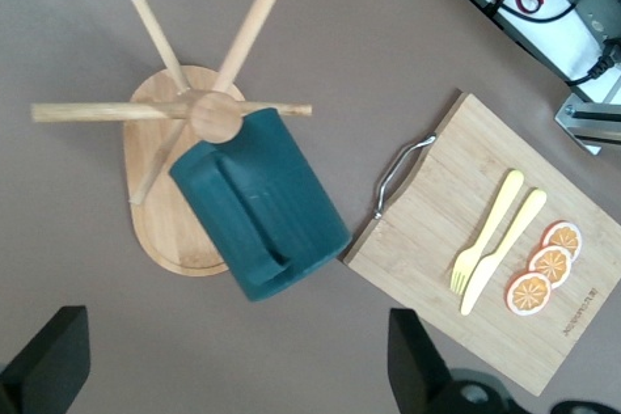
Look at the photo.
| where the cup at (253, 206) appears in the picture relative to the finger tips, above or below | above |
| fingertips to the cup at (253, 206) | 12.0 cm |
